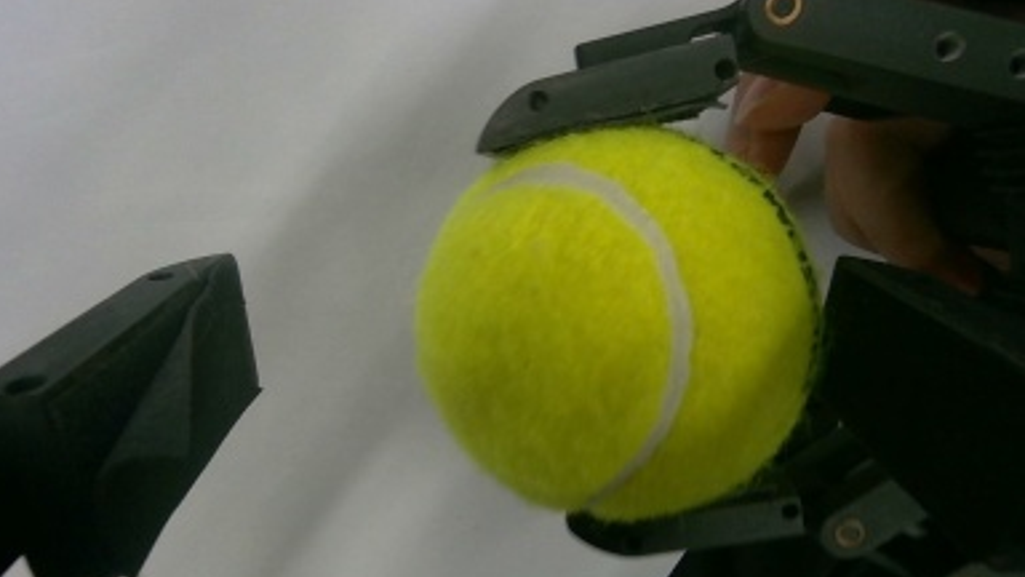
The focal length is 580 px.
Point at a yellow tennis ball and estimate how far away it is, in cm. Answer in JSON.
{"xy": [617, 319], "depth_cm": 8.1}
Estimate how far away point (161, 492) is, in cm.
6.9
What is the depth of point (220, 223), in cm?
15.7
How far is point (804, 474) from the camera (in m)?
0.111
